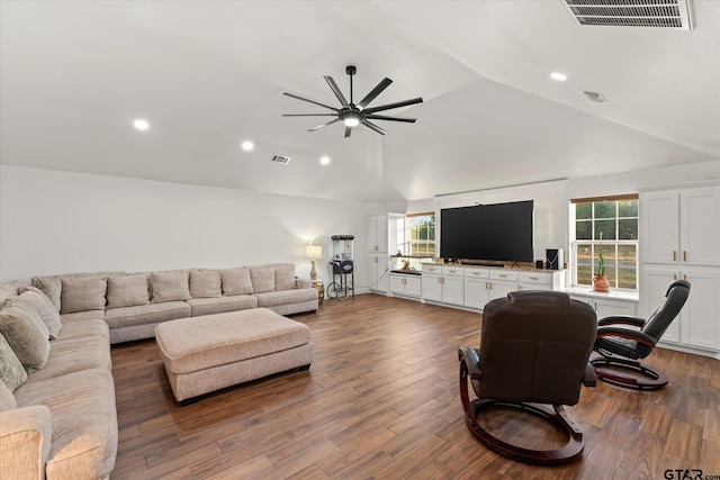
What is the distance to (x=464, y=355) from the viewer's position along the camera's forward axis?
2.38 metres

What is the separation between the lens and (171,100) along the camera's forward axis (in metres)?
3.91

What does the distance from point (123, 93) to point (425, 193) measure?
563cm

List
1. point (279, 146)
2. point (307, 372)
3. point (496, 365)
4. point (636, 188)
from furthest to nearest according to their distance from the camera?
point (279, 146), point (636, 188), point (307, 372), point (496, 365)

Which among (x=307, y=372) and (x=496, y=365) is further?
(x=307, y=372)

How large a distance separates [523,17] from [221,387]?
3664mm

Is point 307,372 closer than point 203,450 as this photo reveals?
No

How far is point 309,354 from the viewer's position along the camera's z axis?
11.4ft

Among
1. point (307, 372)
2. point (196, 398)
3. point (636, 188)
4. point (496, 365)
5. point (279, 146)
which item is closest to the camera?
point (496, 365)

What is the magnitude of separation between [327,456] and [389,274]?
580 centimetres

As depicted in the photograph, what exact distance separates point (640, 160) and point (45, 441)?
6363 mm

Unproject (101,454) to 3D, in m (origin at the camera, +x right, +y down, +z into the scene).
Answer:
(-1.25, 1.04, 1.54)

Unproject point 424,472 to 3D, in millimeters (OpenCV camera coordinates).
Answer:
(392, 1410, 1932)

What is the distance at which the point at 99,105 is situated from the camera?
3779 millimetres

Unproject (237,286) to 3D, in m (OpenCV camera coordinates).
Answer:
(-2.17, 0.82, 5.68)

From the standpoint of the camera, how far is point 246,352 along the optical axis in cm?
306

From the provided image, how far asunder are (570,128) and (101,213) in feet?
22.9

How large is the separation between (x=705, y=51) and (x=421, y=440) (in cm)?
296

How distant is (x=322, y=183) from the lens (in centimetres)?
678

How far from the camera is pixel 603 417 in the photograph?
8.31 ft

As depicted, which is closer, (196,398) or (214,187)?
(196,398)

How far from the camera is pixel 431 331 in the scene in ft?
16.0

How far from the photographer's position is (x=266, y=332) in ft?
10.7
